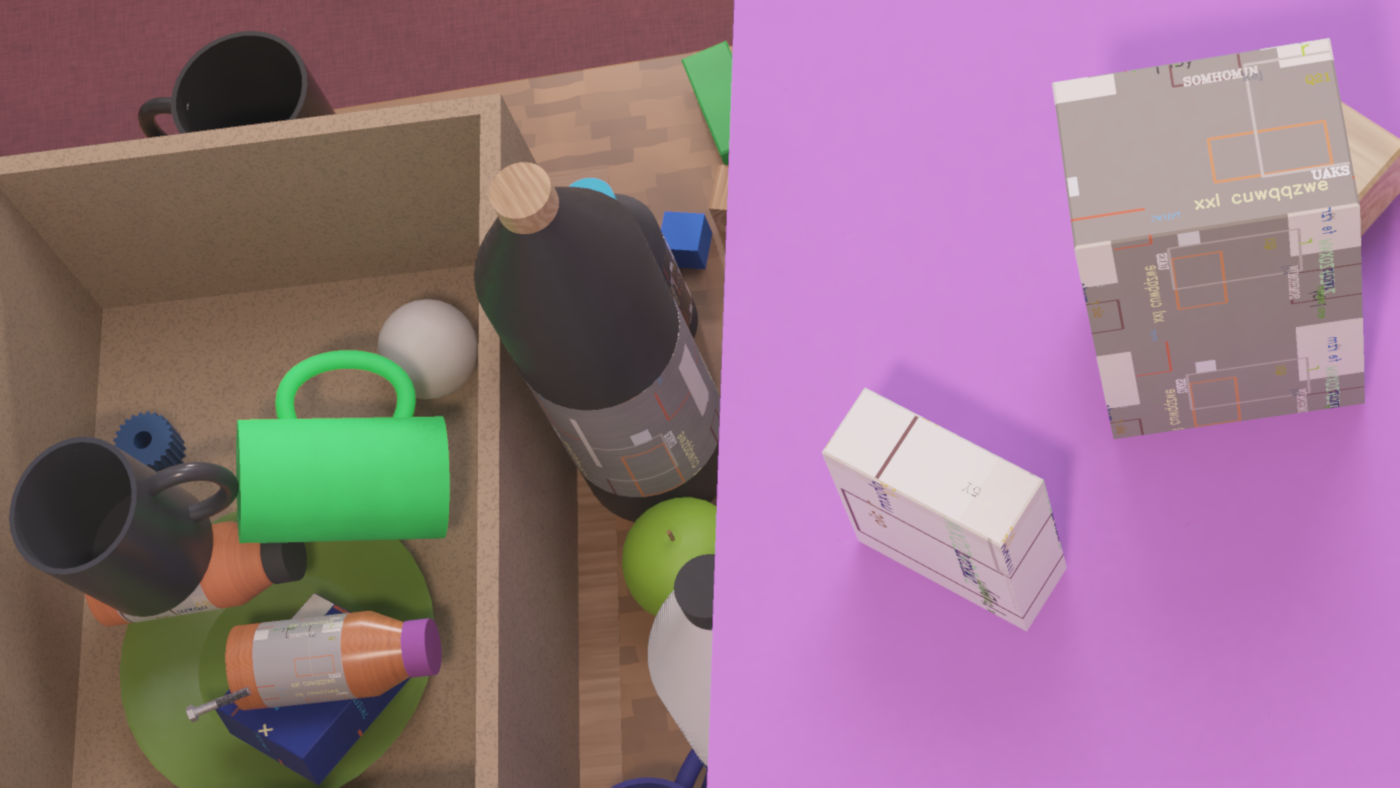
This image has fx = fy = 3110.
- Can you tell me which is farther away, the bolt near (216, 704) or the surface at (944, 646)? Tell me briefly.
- Farther: the bolt near (216, 704)
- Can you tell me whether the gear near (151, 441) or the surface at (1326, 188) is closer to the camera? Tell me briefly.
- Closer: the surface at (1326, 188)
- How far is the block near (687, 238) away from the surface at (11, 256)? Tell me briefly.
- Somewhere around 0.38m.
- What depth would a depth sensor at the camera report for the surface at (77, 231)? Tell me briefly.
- Somewhere near 1.77m.
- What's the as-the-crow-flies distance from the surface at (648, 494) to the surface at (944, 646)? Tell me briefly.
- ~0.60m
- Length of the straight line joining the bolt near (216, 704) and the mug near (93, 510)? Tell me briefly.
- Roughly 0.14m.
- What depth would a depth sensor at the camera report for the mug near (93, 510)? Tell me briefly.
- 1.69m or so.
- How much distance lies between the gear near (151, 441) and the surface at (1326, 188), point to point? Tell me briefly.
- My estimate is 0.96m.
